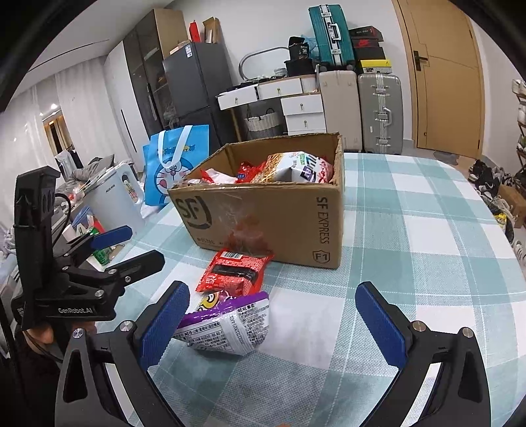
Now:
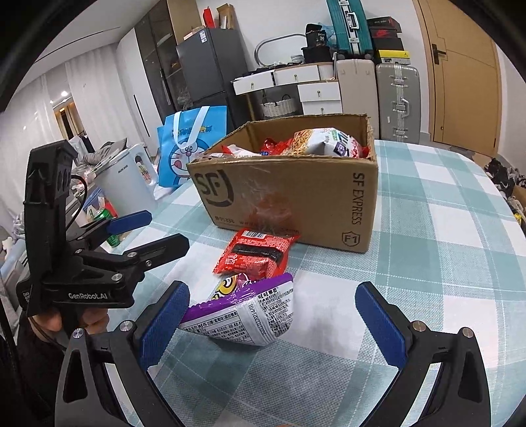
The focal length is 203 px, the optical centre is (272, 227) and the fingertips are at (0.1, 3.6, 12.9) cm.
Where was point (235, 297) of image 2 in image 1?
[218, 310]
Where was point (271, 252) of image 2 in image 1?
[246, 272]
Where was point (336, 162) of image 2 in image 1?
[300, 188]
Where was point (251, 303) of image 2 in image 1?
[232, 315]
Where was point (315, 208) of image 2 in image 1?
[285, 230]
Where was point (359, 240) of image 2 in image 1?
[329, 257]
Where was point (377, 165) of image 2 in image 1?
[341, 187]
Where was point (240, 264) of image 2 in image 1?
[219, 283]
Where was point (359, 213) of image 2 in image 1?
[326, 233]
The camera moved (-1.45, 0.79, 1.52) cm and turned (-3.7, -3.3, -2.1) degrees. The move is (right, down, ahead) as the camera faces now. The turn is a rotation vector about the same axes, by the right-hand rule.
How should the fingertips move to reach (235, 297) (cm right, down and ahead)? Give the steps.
Match in image 1: (218, 310)
Lens distortion: too large to triangulate
Depth by eye ≈ 12.0 cm
Right of the camera ≈ -2.3 cm
Down from the camera ≈ 4.4 cm
Offset = (right, down, depth) - fingertips = (-2.3, 4.4, 12.0) - (0.1, 3.6, 12.9) = (-2.4, 0.8, -0.9) cm
If I closed now, would that point be between the fingertips? maybe
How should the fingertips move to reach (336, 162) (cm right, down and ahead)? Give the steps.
Match in image 1: (300, 188)
Lens distortion: too large to triangulate
Depth by eye ≈ 13.7 cm
Right of the camera ≈ 4.7 cm
Down from the camera ≈ -4.8 cm
Offset = (right, down, depth) - fingertips = (4.7, -4.8, 13.7) - (0.1, 3.6, 12.9) = (4.6, -8.4, 0.8) cm
If I closed now, would that point be between the fingertips? no
